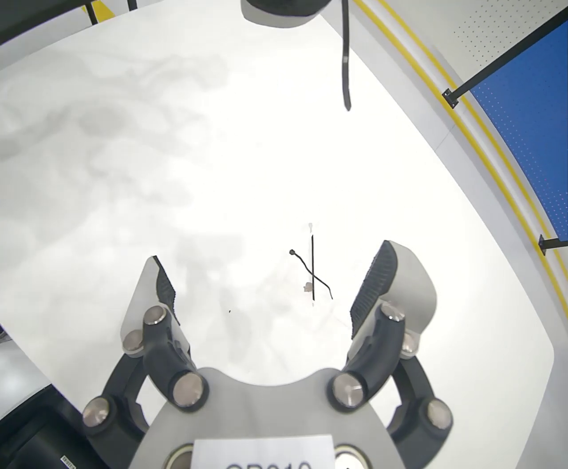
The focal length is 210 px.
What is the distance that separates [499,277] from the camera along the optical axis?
1.282 ft

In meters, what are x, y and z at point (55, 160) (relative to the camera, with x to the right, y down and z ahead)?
(-0.213, -0.065, 0.198)

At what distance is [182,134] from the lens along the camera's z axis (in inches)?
9.75

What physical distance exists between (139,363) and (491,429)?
0.548 m

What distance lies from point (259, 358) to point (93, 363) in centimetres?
14.7

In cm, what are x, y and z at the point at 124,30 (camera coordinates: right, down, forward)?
(-19.0, -24.5, 24.8)

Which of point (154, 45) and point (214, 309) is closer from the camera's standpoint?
point (214, 309)

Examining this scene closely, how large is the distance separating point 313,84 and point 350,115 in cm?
7.6

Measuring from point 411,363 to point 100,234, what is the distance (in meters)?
0.250

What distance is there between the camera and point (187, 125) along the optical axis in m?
0.252

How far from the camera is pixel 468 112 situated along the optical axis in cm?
145.9

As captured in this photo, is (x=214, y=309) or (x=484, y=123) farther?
(x=484, y=123)

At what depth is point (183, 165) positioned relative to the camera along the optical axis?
24.0cm

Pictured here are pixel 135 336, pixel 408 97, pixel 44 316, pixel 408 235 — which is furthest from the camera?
pixel 408 97

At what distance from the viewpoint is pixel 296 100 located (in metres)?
0.315

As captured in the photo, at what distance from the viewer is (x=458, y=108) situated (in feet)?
4.793

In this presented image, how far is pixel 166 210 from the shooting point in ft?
0.737
